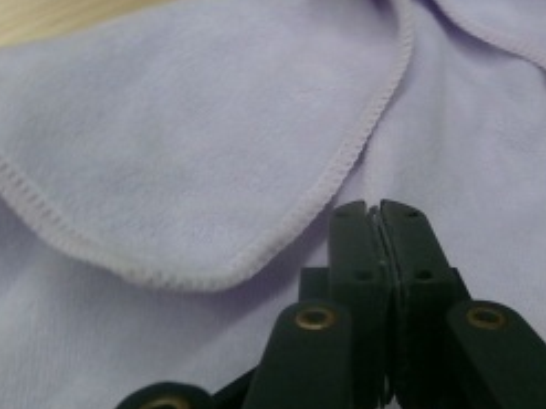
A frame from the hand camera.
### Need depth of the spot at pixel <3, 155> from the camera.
11.3cm.

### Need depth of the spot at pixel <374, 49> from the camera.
18.5cm.

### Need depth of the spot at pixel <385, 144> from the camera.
15.7cm.

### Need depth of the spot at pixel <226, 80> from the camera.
17.2cm.

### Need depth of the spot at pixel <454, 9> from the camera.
20.2cm.

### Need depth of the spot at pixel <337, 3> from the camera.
19.3cm.

